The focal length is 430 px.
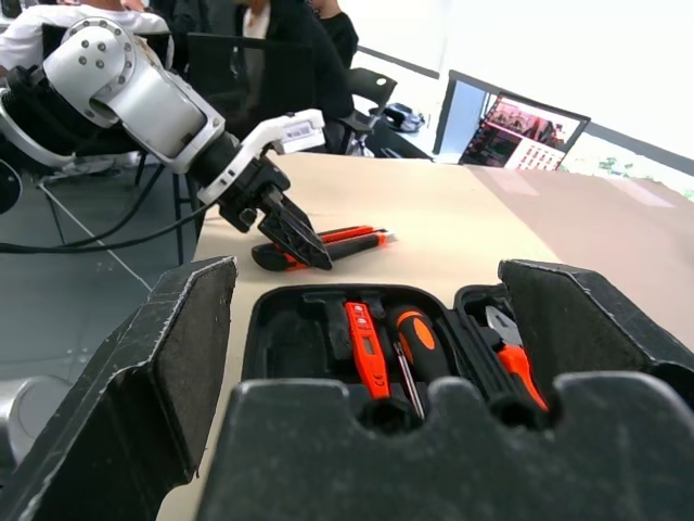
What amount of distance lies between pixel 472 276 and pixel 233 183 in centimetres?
24.0

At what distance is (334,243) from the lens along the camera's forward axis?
0.409 m

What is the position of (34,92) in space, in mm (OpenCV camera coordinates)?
(-206, -110, 283)

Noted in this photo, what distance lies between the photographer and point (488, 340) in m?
0.299

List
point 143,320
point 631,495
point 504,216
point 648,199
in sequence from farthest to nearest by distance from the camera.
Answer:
point 648,199, point 504,216, point 143,320, point 631,495

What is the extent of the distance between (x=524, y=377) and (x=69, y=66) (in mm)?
356

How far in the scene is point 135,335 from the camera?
62 mm

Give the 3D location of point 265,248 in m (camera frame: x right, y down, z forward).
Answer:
(-0.068, -0.009, 0.382)

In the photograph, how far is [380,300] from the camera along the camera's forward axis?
325 millimetres

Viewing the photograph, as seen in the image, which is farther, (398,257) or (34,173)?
(398,257)

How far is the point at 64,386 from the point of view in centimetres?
37.6

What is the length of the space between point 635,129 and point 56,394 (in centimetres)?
111.6

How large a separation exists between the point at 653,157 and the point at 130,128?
38.98 inches

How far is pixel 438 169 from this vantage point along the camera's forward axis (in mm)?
689

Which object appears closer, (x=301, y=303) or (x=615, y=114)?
(x=301, y=303)

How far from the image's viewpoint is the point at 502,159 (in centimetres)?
104.1

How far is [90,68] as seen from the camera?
28.1cm

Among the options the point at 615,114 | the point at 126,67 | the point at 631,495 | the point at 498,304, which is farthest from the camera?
the point at 615,114

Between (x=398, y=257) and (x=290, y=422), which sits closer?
(x=290, y=422)

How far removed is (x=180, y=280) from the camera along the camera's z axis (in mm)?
76

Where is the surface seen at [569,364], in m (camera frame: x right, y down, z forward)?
(0.040, 0.019, 0.075)

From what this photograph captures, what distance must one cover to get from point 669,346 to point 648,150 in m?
1.046

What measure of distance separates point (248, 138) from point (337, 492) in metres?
0.326
